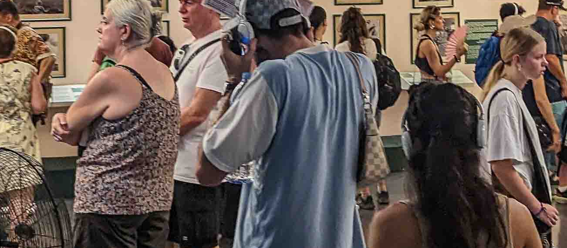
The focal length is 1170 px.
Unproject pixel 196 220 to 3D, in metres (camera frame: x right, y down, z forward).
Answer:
(-0.42, 0.47, 5.78)

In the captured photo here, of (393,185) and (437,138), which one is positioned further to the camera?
(393,185)

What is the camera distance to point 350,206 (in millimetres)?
3855

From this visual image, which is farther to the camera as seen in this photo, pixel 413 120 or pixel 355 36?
pixel 355 36

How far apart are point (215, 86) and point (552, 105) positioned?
4.60 metres

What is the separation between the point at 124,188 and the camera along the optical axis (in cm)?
477

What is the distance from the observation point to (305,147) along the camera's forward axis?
146 inches

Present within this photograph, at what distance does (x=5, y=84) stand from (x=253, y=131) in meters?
5.63

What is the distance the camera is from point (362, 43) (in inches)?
402

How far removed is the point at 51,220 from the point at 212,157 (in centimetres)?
113

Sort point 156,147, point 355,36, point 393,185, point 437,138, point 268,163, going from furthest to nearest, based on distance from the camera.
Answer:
point 393,185
point 355,36
point 156,147
point 268,163
point 437,138

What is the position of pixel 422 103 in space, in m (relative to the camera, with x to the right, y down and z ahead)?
(0.35, -0.05, 2.97)

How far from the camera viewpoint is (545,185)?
17.3ft

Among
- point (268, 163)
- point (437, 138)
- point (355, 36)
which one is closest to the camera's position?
point (437, 138)

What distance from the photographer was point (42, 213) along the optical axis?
4.48 meters

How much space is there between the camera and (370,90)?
3.98m

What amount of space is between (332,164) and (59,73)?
960 cm

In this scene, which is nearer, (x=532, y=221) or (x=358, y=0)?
(x=532, y=221)

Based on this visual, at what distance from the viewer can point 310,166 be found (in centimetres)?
372

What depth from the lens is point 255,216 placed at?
3.78 m

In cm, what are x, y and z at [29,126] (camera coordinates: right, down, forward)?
(-193, 2, 913)

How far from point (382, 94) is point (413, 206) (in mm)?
4352

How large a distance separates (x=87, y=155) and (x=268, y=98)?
4.42 ft
